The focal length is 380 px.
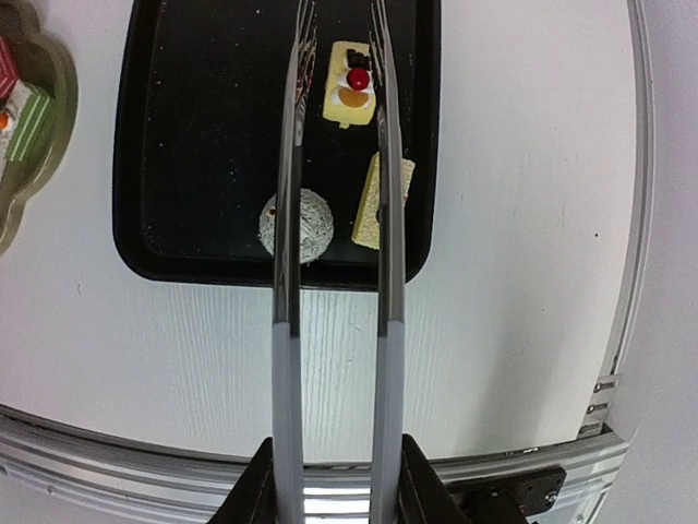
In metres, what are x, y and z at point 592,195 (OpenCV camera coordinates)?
(0.233, -0.062, 0.290)

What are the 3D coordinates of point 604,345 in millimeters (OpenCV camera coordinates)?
(278, 87, 323)

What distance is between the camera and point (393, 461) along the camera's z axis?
75 millimetres

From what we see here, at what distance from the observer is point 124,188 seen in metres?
0.251

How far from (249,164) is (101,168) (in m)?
0.132

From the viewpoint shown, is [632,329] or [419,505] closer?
[419,505]

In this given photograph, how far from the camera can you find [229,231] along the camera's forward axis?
281 mm

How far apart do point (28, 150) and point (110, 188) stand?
0.323ft

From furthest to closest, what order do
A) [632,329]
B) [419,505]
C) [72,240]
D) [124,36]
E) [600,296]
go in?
[632,329] → [600,296] → [72,240] → [124,36] → [419,505]

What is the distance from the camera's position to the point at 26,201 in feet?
0.858

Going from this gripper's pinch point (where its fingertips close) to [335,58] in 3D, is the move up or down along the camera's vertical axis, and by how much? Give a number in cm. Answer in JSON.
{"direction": "up", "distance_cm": 18.4}

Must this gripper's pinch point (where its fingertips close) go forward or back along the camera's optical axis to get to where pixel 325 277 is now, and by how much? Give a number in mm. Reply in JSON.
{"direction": "forward", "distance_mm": 182}

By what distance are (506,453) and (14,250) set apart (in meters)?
0.549

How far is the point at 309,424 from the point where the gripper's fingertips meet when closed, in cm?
24.6

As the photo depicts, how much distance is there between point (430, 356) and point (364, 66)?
0.234 meters

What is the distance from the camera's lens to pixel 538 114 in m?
0.274

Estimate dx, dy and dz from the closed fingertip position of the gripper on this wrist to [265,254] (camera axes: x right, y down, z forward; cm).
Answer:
(-5.8, -5.8, 19.2)

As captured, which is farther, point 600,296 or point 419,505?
point 600,296

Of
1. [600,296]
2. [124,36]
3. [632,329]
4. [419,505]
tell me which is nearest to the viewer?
[419,505]

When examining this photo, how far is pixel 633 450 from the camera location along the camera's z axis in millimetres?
311

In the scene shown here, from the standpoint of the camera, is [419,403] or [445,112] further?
[419,403]

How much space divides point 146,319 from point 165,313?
0.020 metres

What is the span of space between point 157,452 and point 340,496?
7.60 inches

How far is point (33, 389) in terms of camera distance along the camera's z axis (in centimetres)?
30.0

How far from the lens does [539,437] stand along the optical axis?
13.41 inches

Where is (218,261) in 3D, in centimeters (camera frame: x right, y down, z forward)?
(-9.6, -0.1, 28.2)

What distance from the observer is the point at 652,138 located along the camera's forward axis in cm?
29.5
